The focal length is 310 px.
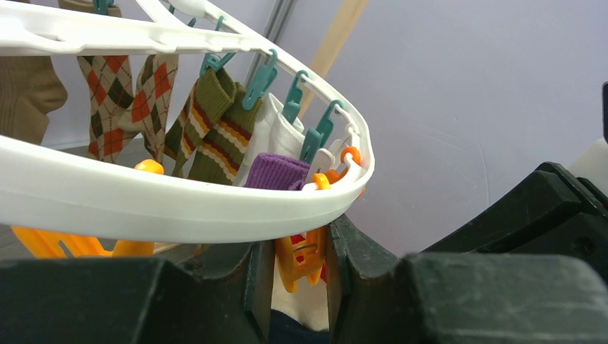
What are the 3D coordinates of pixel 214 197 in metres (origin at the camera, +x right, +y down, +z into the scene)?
(-0.022, 0.006, 0.076)

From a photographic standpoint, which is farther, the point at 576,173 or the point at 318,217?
the point at 576,173

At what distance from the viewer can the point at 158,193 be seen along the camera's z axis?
0.228ft

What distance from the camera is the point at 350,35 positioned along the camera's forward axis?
0.621 m

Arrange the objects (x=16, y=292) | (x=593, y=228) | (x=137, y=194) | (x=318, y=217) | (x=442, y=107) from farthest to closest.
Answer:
(x=442, y=107) > (x=593, y=228) > (x=318, y=217) > (x=137, y=194) > (x=16, y=292)

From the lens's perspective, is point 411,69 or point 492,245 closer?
point 492,245

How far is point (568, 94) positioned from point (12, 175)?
57.3 centimetres

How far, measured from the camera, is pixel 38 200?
63mm

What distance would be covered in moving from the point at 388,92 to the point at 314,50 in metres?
0.210

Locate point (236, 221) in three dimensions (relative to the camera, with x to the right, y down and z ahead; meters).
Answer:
(-0.018, 0.013, 0.083)

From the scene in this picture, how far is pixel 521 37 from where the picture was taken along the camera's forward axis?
1.468ft

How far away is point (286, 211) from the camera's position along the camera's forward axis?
0.093 meters

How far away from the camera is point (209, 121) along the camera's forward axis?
1.278ft

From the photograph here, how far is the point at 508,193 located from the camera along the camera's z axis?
162mm

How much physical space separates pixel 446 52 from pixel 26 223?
58.2 cm

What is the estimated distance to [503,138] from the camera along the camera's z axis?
0.489 m

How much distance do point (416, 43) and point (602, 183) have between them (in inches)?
18.21
